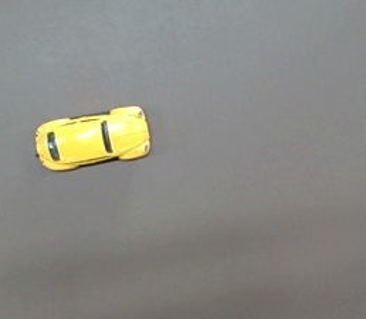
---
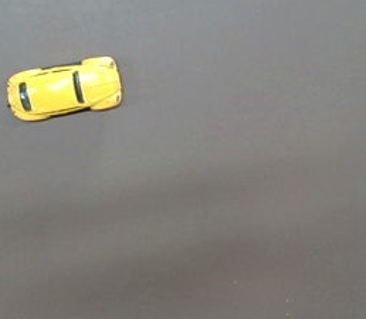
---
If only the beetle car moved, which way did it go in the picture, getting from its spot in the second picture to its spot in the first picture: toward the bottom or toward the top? toward the bottom
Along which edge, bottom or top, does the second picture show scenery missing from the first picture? bottom
